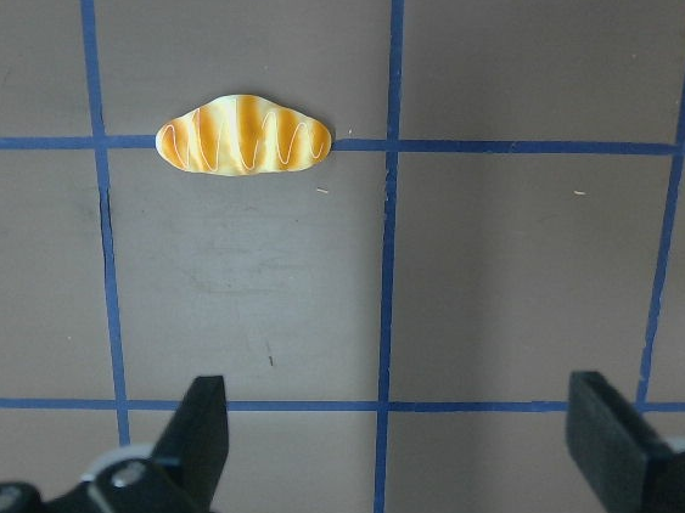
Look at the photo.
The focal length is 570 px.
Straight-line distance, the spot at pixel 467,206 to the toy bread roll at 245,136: 19 cm.
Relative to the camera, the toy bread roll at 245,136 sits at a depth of 43 cm.
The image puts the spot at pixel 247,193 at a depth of 48 cm.
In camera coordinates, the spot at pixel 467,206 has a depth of 48 cm.
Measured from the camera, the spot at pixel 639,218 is 48 cm away.
